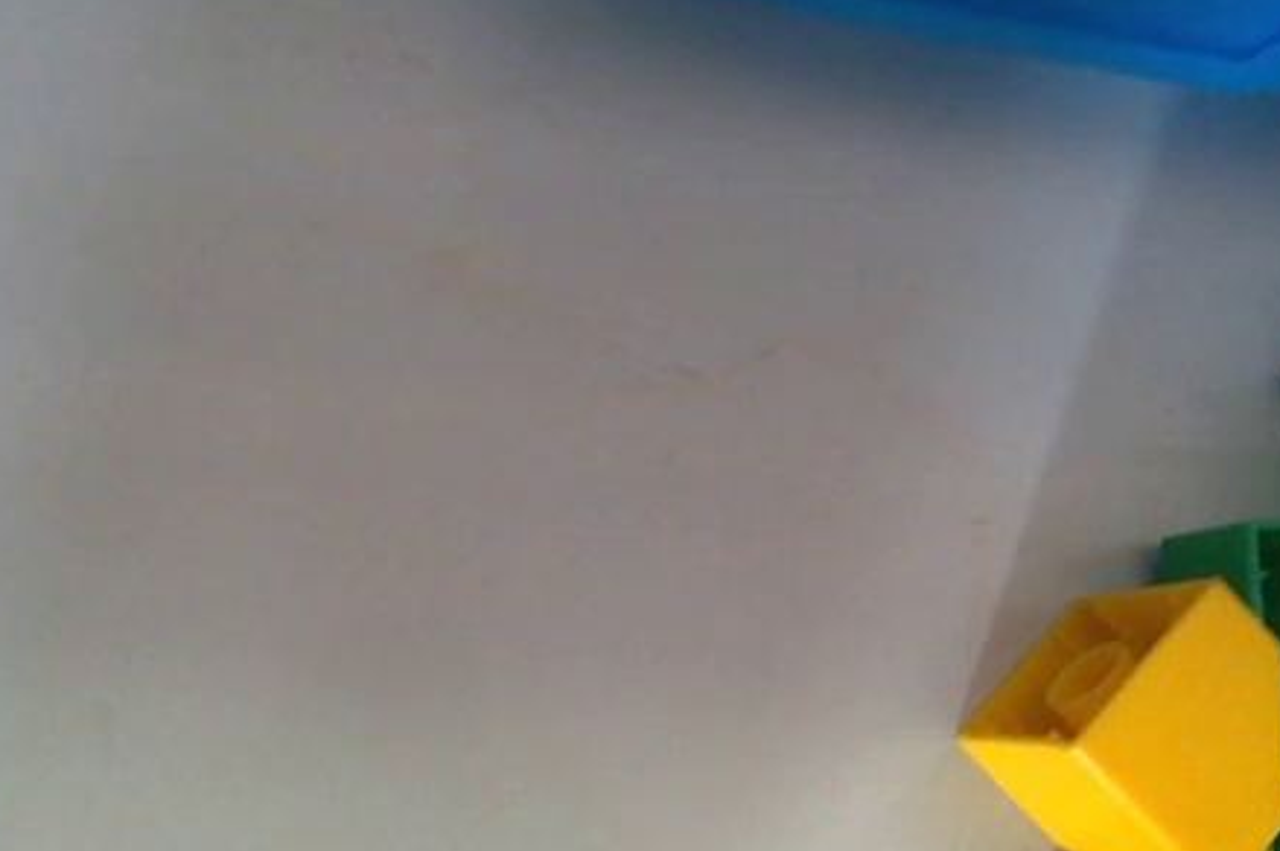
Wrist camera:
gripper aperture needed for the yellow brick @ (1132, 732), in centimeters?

4.3 cm.

